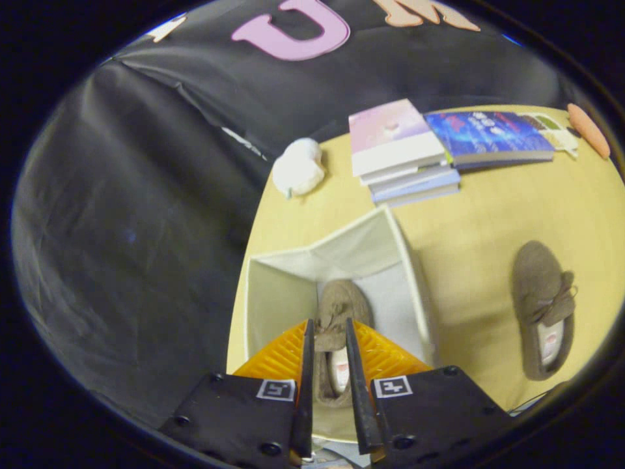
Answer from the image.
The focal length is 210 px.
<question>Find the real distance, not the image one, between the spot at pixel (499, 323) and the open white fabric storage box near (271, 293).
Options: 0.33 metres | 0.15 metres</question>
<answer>0.33 metres</answer>
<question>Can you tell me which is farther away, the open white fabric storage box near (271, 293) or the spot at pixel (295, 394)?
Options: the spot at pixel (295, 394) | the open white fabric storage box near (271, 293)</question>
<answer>the open white fabric storage box near (271, 293)</answer>
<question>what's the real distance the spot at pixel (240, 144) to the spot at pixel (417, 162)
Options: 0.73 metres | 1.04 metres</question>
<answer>0.73 metres</answer>
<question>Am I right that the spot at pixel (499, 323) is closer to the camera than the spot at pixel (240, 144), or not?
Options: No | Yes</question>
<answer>Yes</answer>
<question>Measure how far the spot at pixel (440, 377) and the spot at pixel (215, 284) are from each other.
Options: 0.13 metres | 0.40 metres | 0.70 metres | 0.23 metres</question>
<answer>0.70 metres</answer>
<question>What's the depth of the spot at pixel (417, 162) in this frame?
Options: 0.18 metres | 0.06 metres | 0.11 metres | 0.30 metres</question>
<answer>0.30 metres</answer>
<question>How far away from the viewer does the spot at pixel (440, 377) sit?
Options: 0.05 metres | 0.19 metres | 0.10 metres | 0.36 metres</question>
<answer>0.05 metres</answer>
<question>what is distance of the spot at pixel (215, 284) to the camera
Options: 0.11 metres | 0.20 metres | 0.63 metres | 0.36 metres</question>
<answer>0.63 metres</answer>
